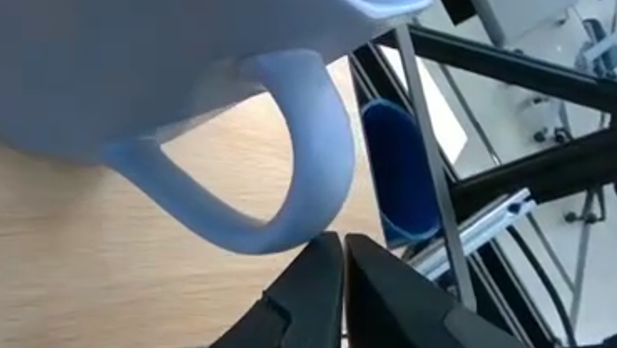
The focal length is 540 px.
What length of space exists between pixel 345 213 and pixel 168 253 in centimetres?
8.5

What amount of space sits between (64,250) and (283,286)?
0.269 feet

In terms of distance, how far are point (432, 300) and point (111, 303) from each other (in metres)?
0.097

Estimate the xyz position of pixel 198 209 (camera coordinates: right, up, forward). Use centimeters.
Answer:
(-2.4, -0.8, 11.5)

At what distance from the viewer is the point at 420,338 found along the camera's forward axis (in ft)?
0.214

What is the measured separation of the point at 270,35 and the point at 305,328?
4.6cm

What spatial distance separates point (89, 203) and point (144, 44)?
0.220 feet

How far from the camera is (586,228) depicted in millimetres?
3395

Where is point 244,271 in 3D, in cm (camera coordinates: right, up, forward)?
(-2.1, -3.2, 17.6)

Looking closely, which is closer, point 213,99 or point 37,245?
point 213,99

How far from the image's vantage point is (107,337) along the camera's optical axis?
0.138m

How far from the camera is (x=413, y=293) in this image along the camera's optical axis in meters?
0.078

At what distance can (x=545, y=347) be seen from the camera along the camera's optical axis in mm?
596

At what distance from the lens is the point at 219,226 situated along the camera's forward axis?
0.363 feet

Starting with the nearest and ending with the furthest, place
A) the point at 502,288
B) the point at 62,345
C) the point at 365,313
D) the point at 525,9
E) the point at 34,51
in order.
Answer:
the point at 365,313 → the point at 34,51 → the point at 62,345 → the point at 502,288 → the point at 525,9

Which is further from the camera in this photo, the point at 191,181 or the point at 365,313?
the point at 191,181

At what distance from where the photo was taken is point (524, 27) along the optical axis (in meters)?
0.797

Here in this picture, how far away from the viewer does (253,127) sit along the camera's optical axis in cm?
20.0

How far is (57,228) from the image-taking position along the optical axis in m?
0.137

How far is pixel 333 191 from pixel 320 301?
27 millimetres

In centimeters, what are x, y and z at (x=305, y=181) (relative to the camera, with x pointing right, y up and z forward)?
(-0.1, -0.1, 9.6)

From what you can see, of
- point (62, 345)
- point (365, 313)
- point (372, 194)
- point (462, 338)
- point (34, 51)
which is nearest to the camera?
point (462, 338)

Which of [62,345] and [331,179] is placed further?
[62,345]
